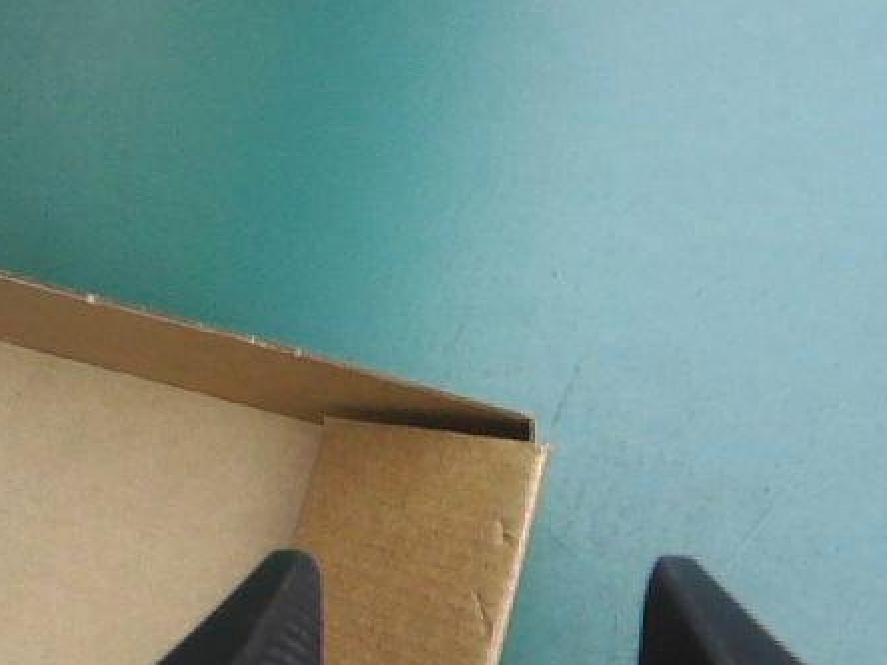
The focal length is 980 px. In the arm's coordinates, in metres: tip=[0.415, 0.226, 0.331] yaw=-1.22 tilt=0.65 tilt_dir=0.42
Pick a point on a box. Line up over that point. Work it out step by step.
Box: pixel (64, 466)
Spot straight below the gripper: (499, 640)
Error right in the image ≈ -0.161 m
Error up in the image ≈ 0.060 m
Image right, in the arm's axes = (cos(yaw), sin(yaw)) = (cos(-1.22), sin(-1.22)) = (0.344, -0.939)
Image up, in the arm's axes = (-sin(yaw), cos(yaw)) = (0.939, 0.344)
Move = error right × image right + error up × image up = -0.161 × (0.344, -0.939) + 0.060 × (0.939, 0.344) = (0.001, 0.172) m
Target = tip + move = (0.415, 0.226) + (0.001, 0.172) = (0.416, 0.398) m
Length of the move = √(0.001² + 0.172²) = 0.172 m
Lined up already (within 0.02 m)? 0.172 ≥ 0.02, so no
